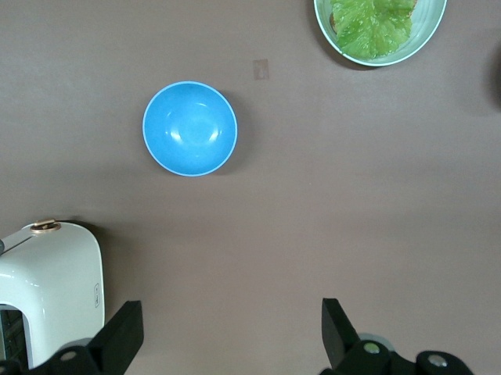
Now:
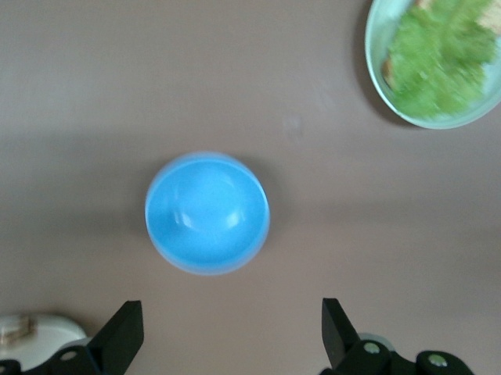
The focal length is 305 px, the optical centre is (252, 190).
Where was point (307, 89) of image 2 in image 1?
[271, 37]
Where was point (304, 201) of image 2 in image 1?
[272, 130]
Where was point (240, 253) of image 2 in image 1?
[217, 164]
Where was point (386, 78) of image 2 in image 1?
[333, 27]
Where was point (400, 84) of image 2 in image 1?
[341, 28]
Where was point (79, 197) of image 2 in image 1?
[94, 122]
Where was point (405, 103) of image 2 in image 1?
[347, 45]
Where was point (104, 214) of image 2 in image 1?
[113, 137]
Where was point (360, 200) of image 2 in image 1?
[318, 130]
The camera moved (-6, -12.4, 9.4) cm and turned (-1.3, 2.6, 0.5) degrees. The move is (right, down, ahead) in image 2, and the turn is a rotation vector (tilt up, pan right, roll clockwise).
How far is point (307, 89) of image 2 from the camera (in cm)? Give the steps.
Same point in image 1: (271, 37)
Lens distortion: small
With the camera's turn undone = (271, 37) rotated by (1.3, -2.6, -0.5) degrees = (256, 28)
Parallax in y = 28 − 89 = -61 px
Pixels from centre = 28 − 190 = -162 px
Depth = (focal length × move down − pixels from centre × move ahead) ÷ parallax = (305 × (-12.4) − (-162) × 9.4) ÷ (-61) = (-3782 − (-1522.8)) ÷ (-61) = -2259.2 ÷ (-61) = 37.0 cm
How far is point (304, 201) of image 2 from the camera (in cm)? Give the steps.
Same point in image 1: (272, 130)
Lens distortion: small
With the camera's turn undone = (272, 130) rotated by (1.3, -2.6, -0.5) degrees = (258, 123)
Parallax in y = 123 − 201 = -78 px
Pixels from centre = 123 − 190 = -67 px
Depth = (focal length × move down − pixels from centre × move ahead) ÷ parallax = (305 × (-12.4) − (-67) × 9.4) ÷ (-78) = (-3782 − (-629.8)) ÷ (-78) = -3152.2 ÷ (-78) = 40.4 cm
